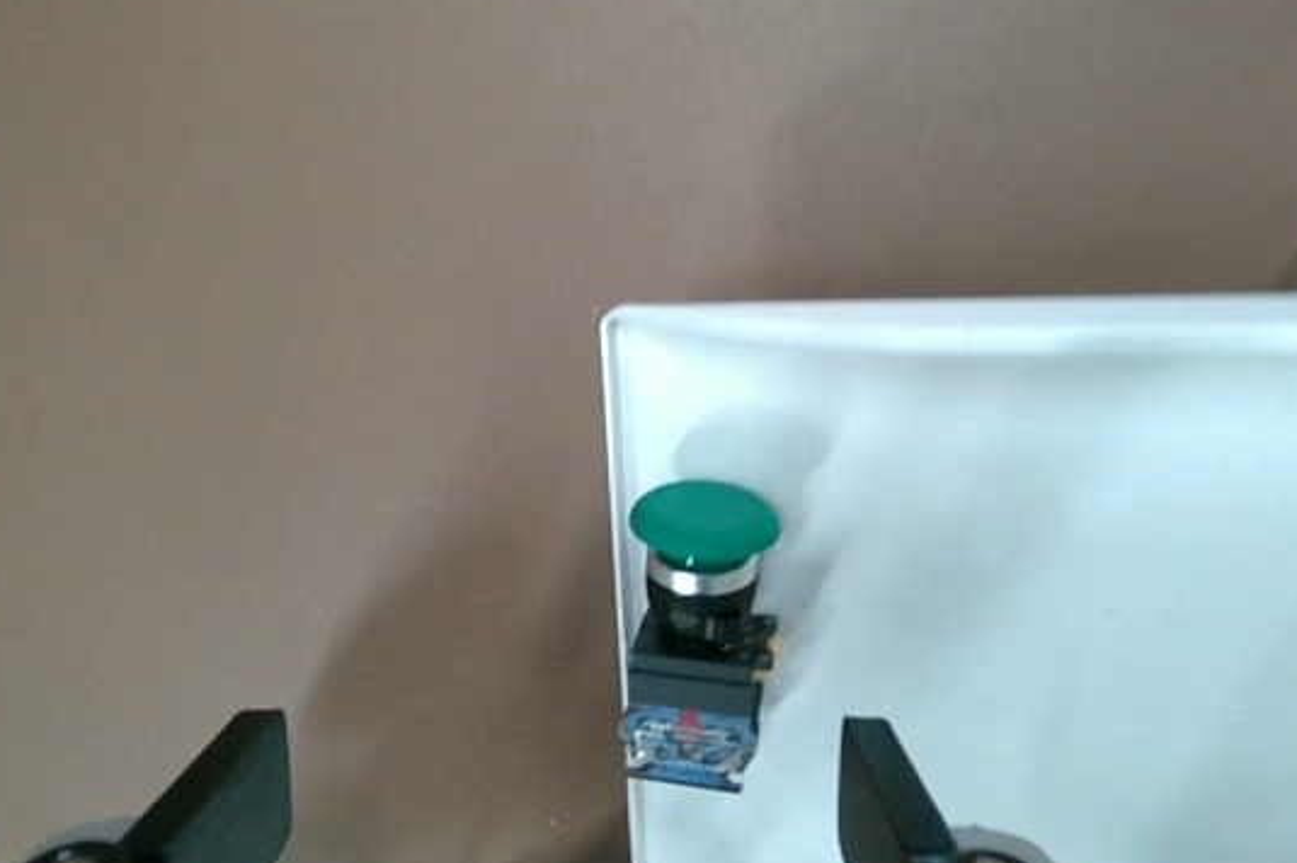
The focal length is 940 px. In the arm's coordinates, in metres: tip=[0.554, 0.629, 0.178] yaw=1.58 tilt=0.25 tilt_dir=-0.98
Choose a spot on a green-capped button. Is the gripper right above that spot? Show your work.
Green-capped button: at (706, 527)
Where the gripper would land: (650, 565)
Gap right in the image ≈ 0.013 m
Gap up in the image ≈ 0.009 m
Image right, in the arm's axes = (cos(yaw), sin(yaw)) = (cos(1.58), sin(1.58)) = (-0.009, 1.000)
Image up, in the arm's axes = (-sin(yaw), cos(yaw)) = (-1.000, -0.009)
Move = gap right × image right + gap up × image up = 0.013 × (-0.009, 1.000) + 0.009 × (-1.000, -0.009) = (-0.009, 0.013) m
Target = tip + move = (0.554, 0.629) + (-0.009, 0.013) = (0.545, 0.642) m
Length of the move = √((-0.009)² + 0.013²) = 0.016 m
Lined up (within 0.02 m)? 0.016 < 0.02, so yes
